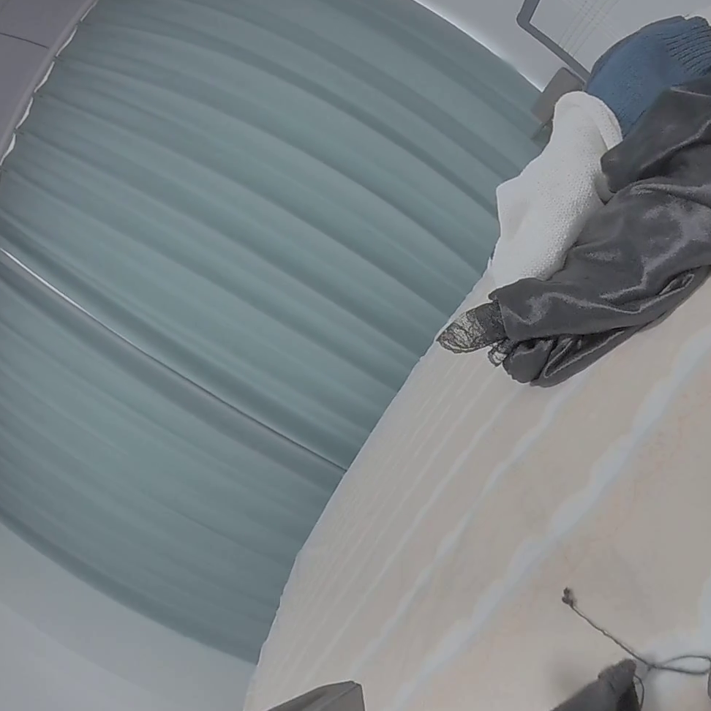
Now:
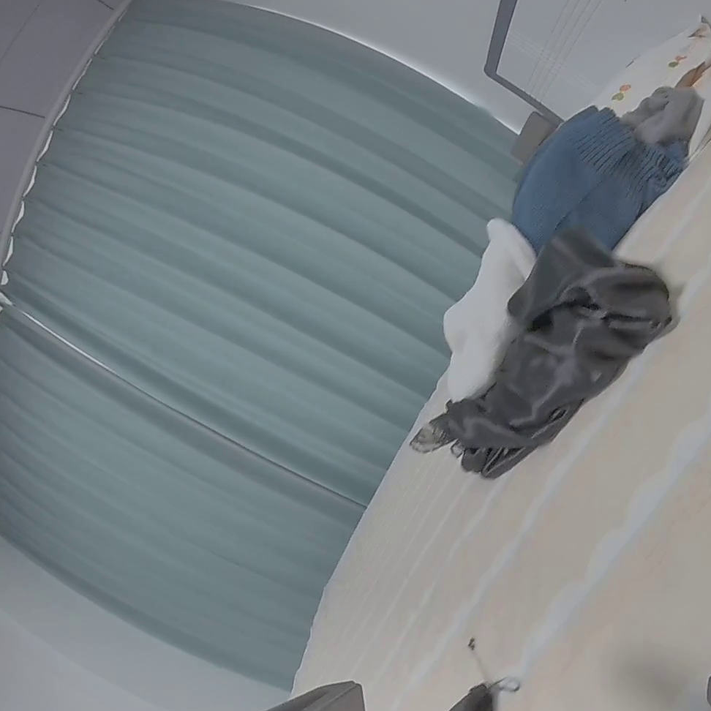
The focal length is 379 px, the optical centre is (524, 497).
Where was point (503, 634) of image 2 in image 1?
[639, 574]
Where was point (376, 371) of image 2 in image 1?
[368, 325]
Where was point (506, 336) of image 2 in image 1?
[586, 207]
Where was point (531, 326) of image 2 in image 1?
[643, 174]
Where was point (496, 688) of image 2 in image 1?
[646, 667]
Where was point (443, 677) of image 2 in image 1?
[499, 653]
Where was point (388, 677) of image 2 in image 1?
[389, 654]
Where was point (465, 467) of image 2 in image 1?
[511, 371]
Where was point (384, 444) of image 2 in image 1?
[369, 403]
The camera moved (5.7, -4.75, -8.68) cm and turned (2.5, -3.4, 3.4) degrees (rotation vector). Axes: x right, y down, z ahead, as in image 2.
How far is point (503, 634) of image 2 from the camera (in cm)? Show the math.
Same point in image 1: (639, 574)
Lens distortion: small
With the camera's turn undone = (639, 574) rotated by (-2.5, 3.4, -3.4) degrees = (670, 585)
Disparity in x = 670 - 503 = 167 px
Pixels from centre = 670 - 524 = 146 px
Depth = (focal length * move right - pixels from centre * move ahead) / disparity = (379 * 5.7 - 146 * (-8.68)) / 167 = (2160.3 - (-1267.28)) / 167 = 3427.58 / 167 = 20.5 cm
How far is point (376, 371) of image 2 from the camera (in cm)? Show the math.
Same point in image 1: (368, 325)
Lens distortion: too large to triangulate
Depth ≈ 146.6 cm
